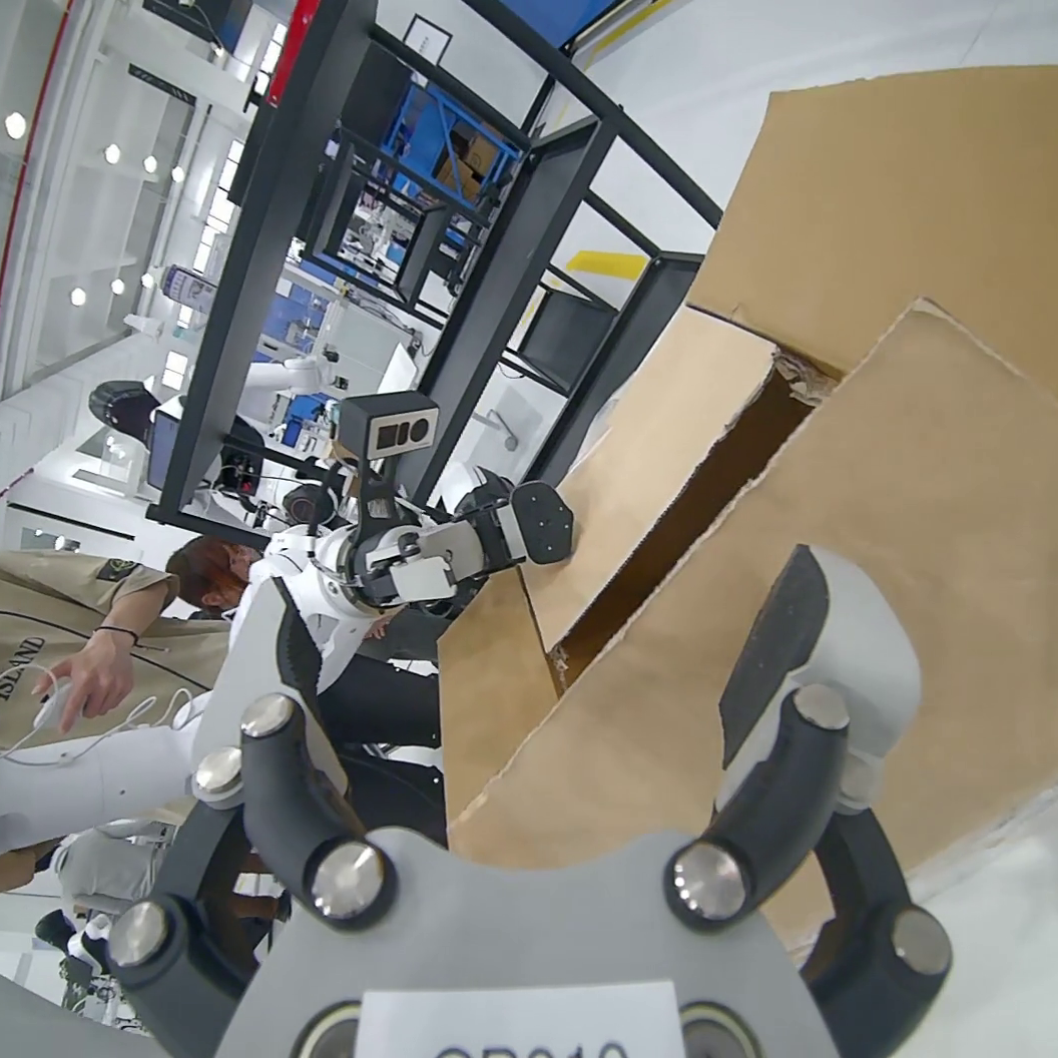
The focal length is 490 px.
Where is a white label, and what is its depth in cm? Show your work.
Location: (522, 1022)
Edges: (361, 1018), (678, 1018)
Size in the image = 678 - 361 = 317 px
True size ~ 3.3 cm
Depth = focal length * true size / size in the image = 490 * 3.3 / 317 = 5.1 cm
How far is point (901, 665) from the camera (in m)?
0.076
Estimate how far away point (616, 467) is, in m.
0.326
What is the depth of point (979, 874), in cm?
23.5
